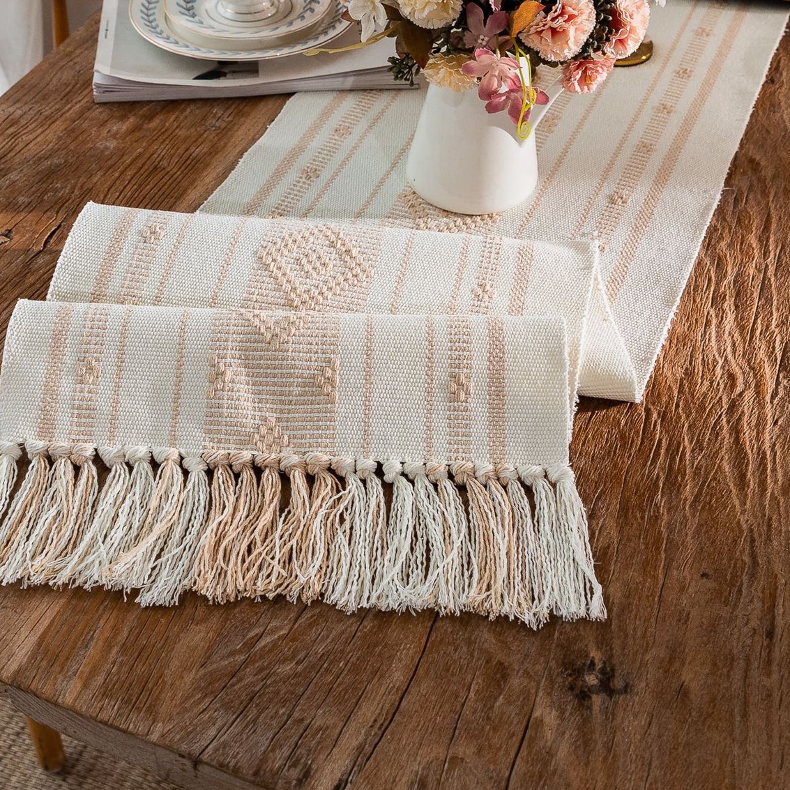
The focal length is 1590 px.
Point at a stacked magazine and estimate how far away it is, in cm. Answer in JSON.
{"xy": [220, 78], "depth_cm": 125.6}
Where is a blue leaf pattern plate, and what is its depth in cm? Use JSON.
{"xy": [217, 39], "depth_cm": 125.5}
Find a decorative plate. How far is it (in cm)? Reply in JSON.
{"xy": [213, 49], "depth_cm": 126.4}
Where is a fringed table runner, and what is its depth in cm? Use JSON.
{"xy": [363, 358], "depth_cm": 96.1}
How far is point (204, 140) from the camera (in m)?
1.212
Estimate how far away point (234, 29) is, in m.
1.266
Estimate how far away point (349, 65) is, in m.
1.259
